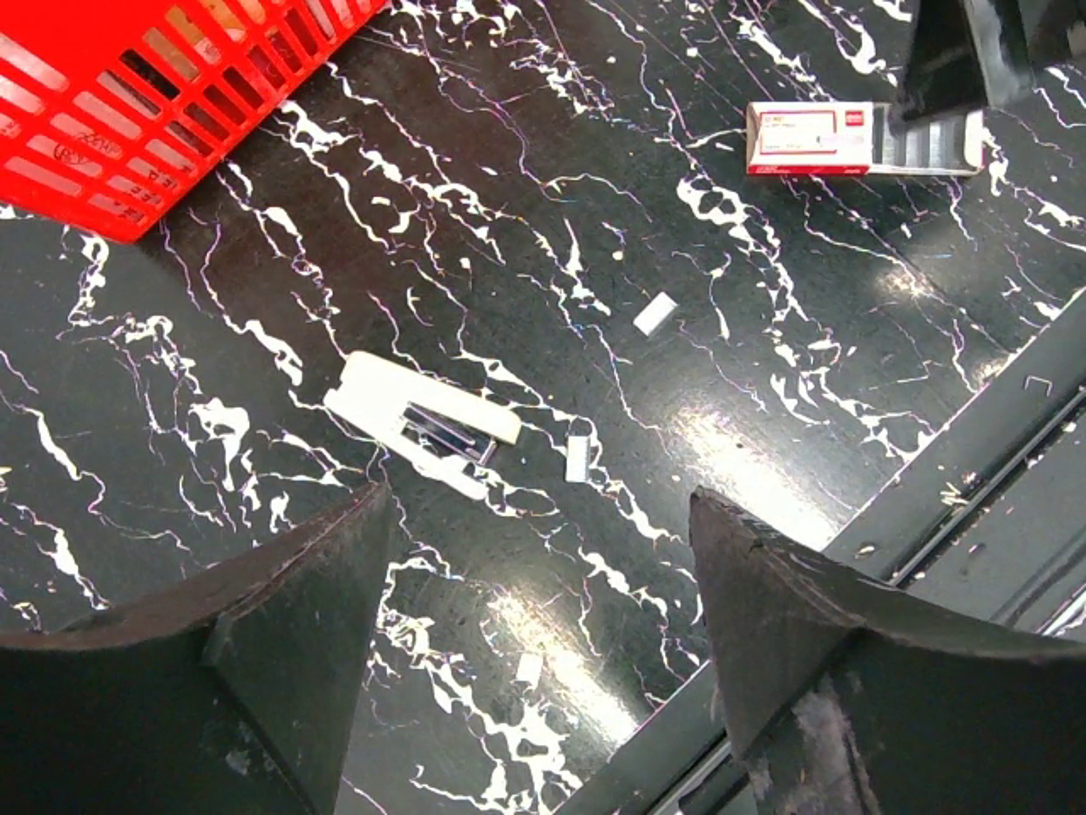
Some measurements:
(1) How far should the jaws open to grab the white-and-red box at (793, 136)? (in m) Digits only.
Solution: 0.042
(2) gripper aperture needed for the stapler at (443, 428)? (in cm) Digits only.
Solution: 4.4
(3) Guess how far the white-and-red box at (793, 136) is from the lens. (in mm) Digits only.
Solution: 375
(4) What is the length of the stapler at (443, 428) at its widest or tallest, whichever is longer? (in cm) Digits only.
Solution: 9.2
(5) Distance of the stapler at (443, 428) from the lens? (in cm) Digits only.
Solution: 36.3
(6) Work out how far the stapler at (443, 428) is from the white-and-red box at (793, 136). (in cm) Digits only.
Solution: 25.8
